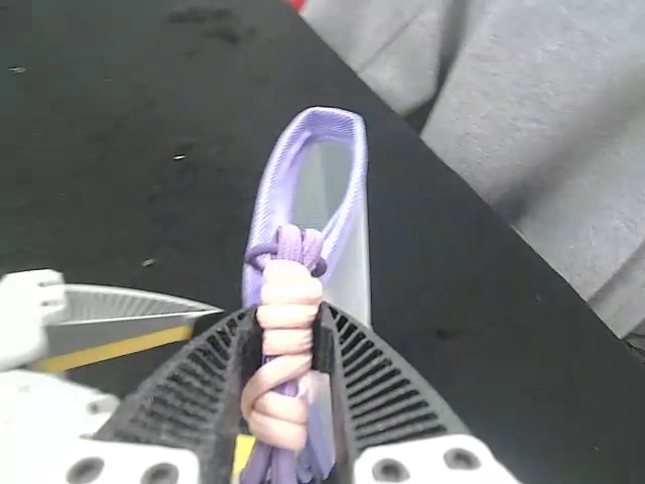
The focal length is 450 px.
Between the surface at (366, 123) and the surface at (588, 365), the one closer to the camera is the surface at (588, 365).
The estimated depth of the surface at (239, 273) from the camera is 37 cm.
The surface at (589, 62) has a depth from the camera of 41 cm.
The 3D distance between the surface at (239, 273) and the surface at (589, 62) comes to 37 cm.
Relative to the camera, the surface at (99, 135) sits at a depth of 40 cm.
